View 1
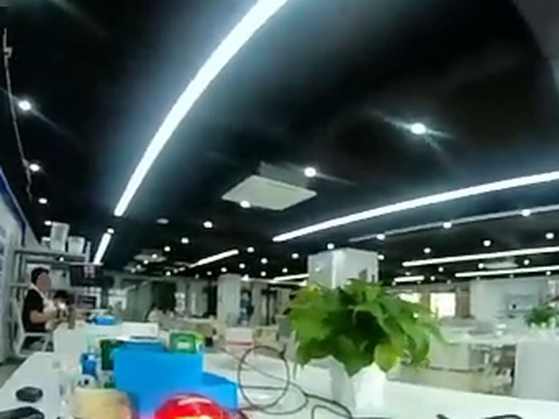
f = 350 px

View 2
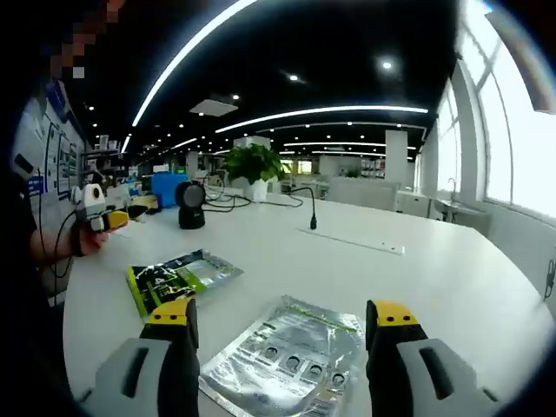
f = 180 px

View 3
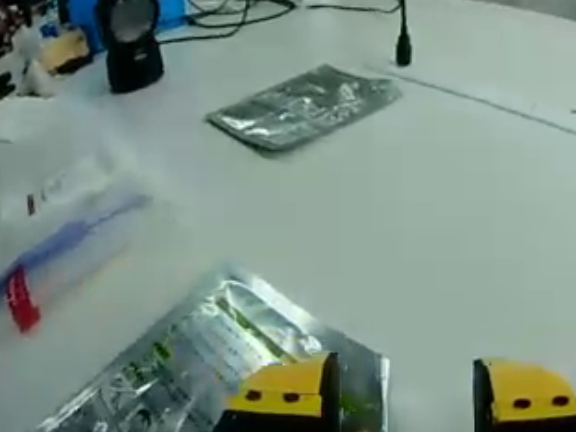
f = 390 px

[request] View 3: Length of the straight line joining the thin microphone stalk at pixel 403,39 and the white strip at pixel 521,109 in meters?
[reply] 0.16
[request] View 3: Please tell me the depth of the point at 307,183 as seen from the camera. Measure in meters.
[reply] 0.26
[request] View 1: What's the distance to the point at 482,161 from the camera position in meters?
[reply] 3.43
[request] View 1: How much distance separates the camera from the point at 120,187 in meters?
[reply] 4.74
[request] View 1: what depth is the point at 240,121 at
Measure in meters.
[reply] 3.49
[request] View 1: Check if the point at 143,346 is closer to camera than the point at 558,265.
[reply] yes
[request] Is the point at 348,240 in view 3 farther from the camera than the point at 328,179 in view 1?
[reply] no
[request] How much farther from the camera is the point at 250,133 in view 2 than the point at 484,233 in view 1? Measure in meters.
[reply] 0.95
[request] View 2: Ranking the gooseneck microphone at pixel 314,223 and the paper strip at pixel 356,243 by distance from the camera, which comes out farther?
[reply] gooseneck microphone
